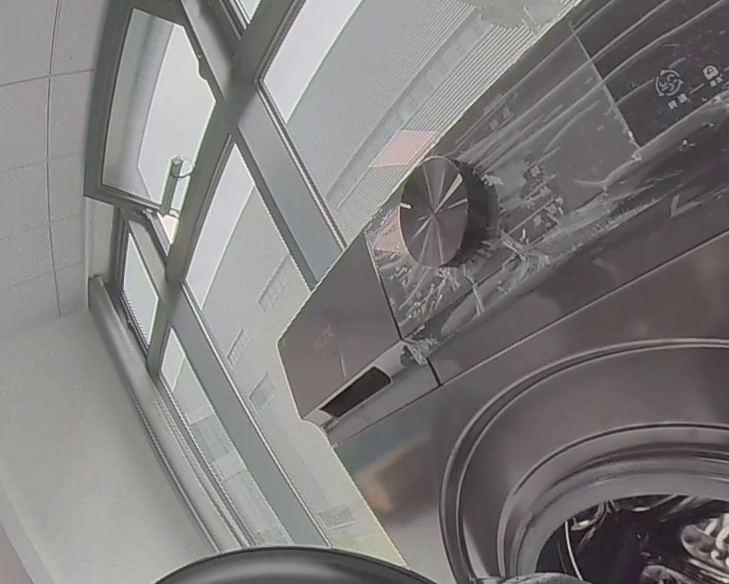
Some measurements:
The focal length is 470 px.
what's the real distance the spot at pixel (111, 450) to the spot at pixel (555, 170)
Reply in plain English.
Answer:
Between the spot at pixel (111, 450) and the spot at pixel (555, 170), the distance is 4.12 meters.
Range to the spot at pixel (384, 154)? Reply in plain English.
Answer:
The camera's distance to the spot at pixel (384, 154) comes out to 1.38 meters.
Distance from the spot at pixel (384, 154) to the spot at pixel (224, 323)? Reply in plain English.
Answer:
The Euclidean distance from the spot at pixel (224, 323) to the spot at pixel (384, 154) measures 1.55 meters.
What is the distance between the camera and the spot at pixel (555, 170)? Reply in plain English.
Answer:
Relative to the camera, the spot at pixel (555, 170) sits at a depth of 0.20 meters.
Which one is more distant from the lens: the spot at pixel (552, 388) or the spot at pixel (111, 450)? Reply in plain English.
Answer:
Depth comparison of the spot at pixel (552, 388) and the spot at pixel (111, 450): the farther is the spot at pixel (111, 450).
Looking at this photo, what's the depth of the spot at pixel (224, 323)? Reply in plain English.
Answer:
In this image, the depth of the spot at pixel (224, 323) is roughly 2.59 meters.
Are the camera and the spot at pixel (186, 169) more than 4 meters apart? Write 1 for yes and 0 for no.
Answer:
0
